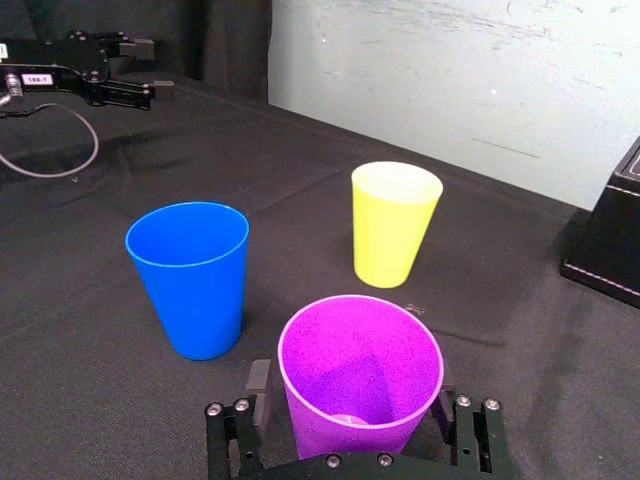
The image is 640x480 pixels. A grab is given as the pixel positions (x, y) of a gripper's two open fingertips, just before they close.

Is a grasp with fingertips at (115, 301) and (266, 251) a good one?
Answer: Yes

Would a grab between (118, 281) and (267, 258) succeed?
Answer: Yes

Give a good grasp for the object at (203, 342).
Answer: [[116, 287], [269, 261]]

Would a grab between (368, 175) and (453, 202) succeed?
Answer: No

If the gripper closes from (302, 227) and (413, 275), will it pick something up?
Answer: No

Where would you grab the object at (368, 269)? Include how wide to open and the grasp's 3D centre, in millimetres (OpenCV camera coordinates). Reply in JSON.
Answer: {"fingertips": [[334, 207], [448, 225]], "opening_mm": 85, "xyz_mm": [49, -22, 293]}

